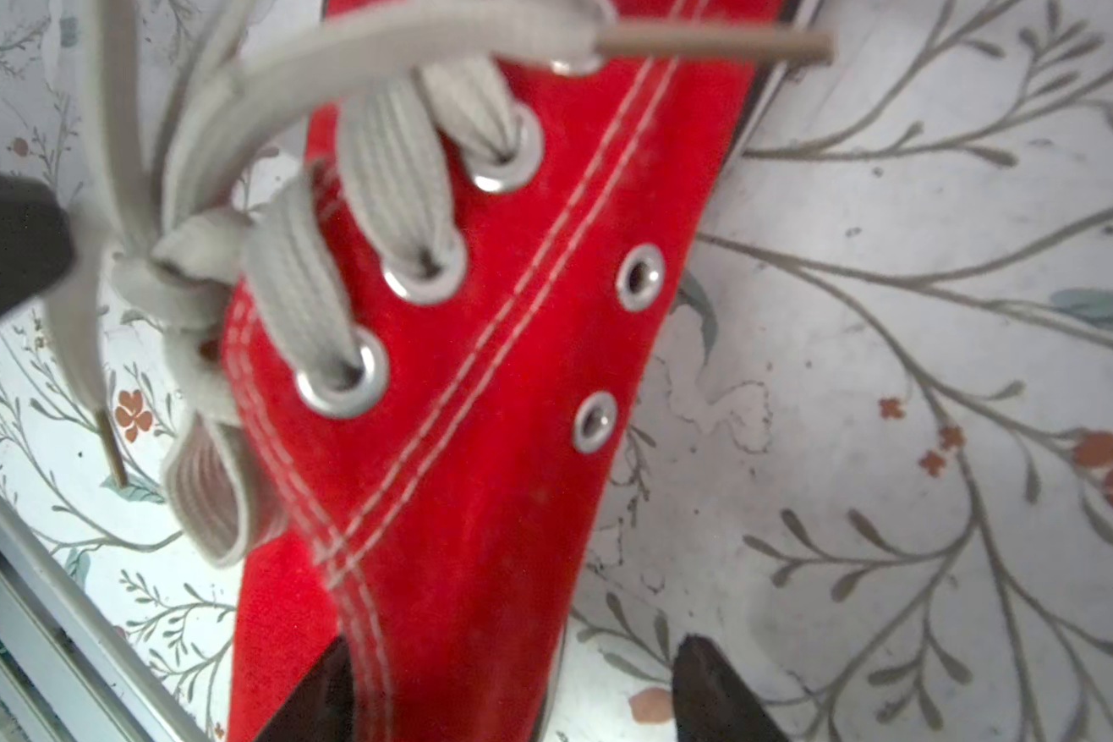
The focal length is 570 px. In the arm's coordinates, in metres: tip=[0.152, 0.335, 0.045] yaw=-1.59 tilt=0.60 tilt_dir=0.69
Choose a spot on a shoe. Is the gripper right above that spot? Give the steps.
Shoe: at (413, 332)
Spot straight below the gripper: (525, 672)
Error right in the image: about 0.000 m
Error up in the image: about 0.053 m
Image right, in the arm's axes = (cos(yaw), sin(yaw)) = (cos(-1.59), sin(-1.59)) = (-0.019, -1.000)
Image up, in the arm's axes = (-sin(yaw), cos(yaw)) = (1.000, -0.019)
Move = error right * image right + error up * image up = 0.000 * (-0.019, -1.000) + 0.053 * (1.000, -0.019) = (0.053, -0.001) m
Target = tip + move = (0.152, 0.335) + (0.053, -0.001) = (0.205, 0.334) m
Distance to move = sqrt(0.053^2 + (-0.001)^2) = 0.053 m
Lined up (within 0.02 m)? 0.053 >= 0.02, so no
